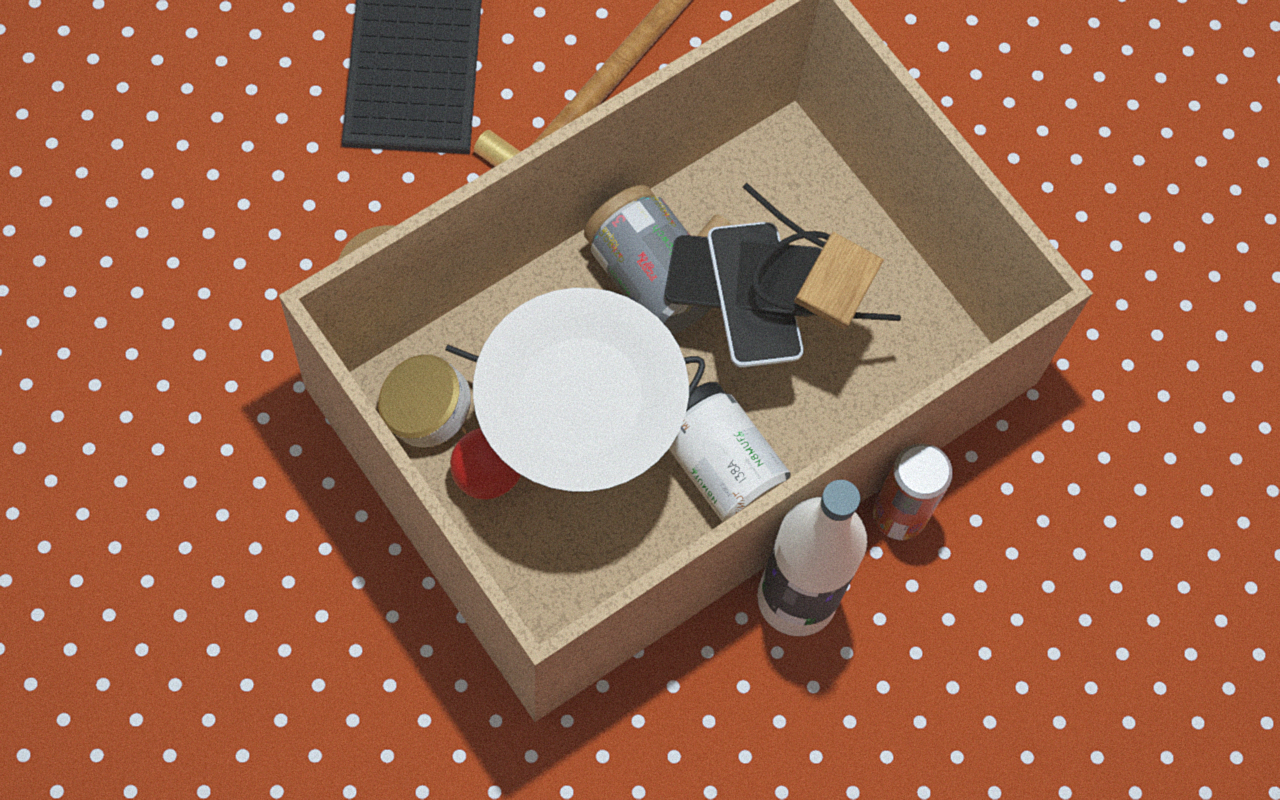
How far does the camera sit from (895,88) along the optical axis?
193.3 centimetres

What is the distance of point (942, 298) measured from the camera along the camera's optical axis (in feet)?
6.82

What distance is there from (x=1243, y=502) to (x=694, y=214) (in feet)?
2.01

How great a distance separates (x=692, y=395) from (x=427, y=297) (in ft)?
0.89

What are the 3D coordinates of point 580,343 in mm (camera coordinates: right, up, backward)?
(-54, 52, -1889)

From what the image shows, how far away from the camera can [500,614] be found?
5.629 feet

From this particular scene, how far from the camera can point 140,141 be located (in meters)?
2.10

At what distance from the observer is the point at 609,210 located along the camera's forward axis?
78.96 inches

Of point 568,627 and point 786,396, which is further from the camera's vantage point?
point 786,396

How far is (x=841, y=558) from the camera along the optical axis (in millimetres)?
1757

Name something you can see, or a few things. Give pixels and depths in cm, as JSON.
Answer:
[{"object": "can", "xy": [424, 400], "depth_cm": 195.8}]

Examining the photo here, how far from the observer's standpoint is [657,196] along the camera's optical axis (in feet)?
6.90

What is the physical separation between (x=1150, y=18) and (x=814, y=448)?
0.62 metres

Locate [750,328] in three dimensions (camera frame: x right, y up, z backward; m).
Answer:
(0.104, 0.067, -1.942)

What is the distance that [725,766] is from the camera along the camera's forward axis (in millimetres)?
1901

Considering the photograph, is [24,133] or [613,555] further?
[24,133]

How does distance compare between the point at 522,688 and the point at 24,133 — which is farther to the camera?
the point at 24,133

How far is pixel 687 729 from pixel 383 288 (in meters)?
0.49
